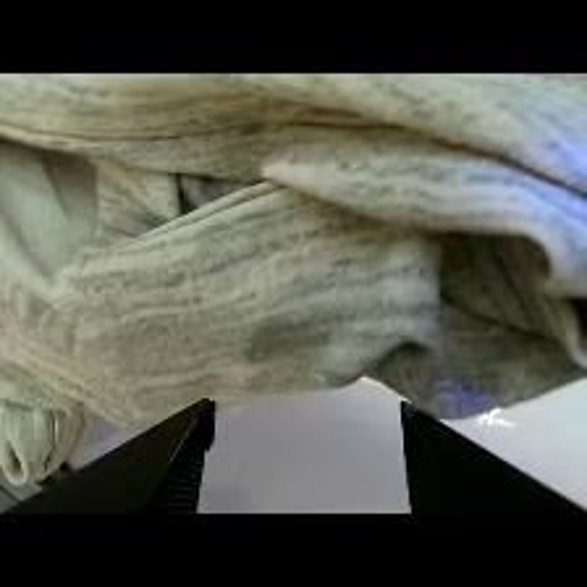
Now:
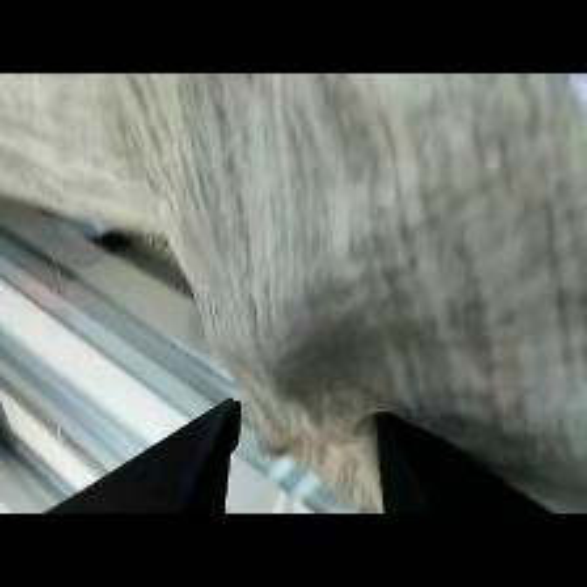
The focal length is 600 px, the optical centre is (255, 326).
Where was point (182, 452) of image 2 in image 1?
on the gripper
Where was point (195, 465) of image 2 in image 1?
on the gripper
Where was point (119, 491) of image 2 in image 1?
on the gripper
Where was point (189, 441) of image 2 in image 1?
on the gripper
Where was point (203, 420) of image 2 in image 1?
on the gripper
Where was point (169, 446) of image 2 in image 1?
on the gripper
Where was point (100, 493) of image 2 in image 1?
on the gripper
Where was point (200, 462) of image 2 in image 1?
on the gripper
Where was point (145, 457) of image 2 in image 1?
on the gripper
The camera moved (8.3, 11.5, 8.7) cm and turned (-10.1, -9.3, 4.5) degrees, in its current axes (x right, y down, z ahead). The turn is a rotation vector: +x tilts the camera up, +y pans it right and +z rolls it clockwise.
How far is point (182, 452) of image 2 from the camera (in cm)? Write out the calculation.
Same point in image 1: it moves with the camera, so can't triangulate
Estimated depth ≈ 12.9 cm
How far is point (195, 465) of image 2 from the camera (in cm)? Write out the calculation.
Same point in image 1: it moves with the camera, so can't triangulate
Estimated depth ≈ 12.5 cm
